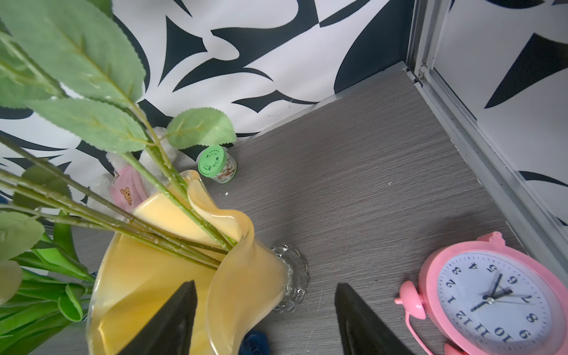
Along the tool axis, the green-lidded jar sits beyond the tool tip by 12.4 inches.
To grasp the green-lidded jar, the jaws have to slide left.
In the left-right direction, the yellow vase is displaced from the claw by 4.6 inches left.
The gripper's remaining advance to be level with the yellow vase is 2.2 inches.
